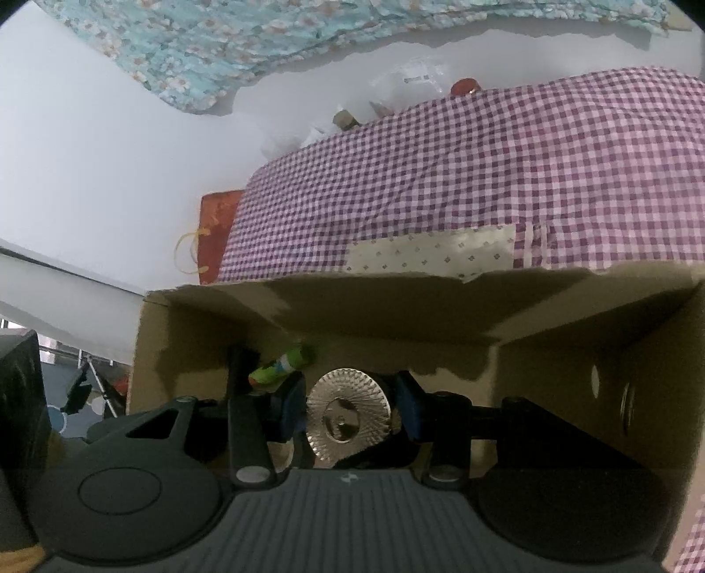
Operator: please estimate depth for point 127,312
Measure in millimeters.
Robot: Its depth is about 792 mm.
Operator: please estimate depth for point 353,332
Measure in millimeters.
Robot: Its depth is about 203 mm.
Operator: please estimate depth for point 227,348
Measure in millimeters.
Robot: Its depth is about 260 mm.
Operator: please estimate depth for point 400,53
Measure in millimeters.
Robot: Its depth is about 579 mm.
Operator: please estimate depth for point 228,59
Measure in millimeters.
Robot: Its depth is about 608 mm.
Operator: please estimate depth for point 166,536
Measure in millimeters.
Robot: Its depth is about 35 mm.
